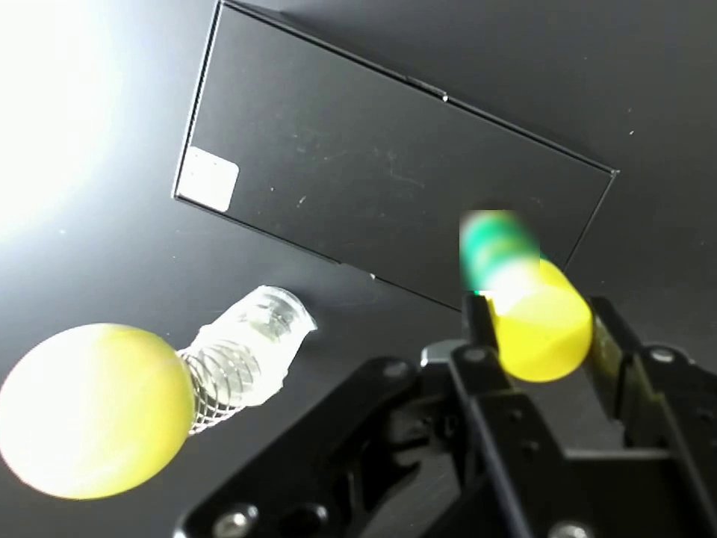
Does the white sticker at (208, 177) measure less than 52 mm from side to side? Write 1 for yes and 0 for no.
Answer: 1
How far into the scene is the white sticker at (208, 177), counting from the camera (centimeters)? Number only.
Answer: 27.4
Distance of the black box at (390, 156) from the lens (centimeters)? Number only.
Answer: 26.4
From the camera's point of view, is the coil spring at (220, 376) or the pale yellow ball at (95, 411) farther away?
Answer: coil spring
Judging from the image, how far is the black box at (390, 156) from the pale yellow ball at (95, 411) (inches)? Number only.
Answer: 6.5
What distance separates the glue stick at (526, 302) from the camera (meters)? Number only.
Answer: 0.160
